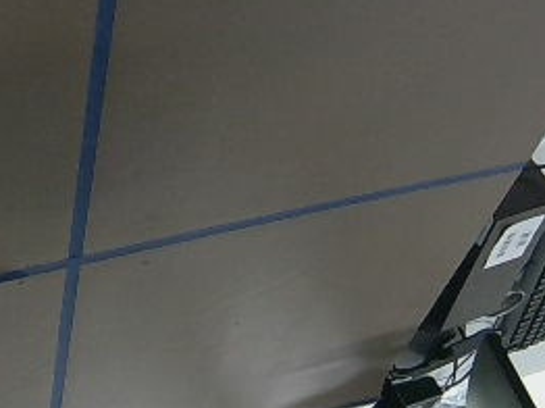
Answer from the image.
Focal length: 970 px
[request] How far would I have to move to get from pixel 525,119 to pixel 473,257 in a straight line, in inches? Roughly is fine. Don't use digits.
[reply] twelve inches
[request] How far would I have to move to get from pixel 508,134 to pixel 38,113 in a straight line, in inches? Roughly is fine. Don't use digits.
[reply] sixteen inches
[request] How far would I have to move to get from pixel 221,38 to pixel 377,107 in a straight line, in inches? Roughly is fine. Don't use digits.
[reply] six inches
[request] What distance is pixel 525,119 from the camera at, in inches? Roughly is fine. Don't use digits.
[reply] thirty-one inches
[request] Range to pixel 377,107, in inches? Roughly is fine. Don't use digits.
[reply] twenty-seven inches
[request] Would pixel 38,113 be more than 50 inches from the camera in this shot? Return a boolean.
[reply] false
